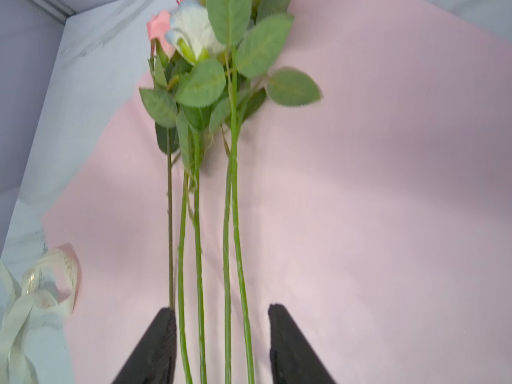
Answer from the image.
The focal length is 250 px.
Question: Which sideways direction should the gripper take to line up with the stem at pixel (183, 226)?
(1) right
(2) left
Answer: 2

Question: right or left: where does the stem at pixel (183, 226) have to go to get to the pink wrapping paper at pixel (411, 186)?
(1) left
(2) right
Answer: 2

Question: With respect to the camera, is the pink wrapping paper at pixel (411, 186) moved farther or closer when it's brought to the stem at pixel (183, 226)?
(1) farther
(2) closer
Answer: 1

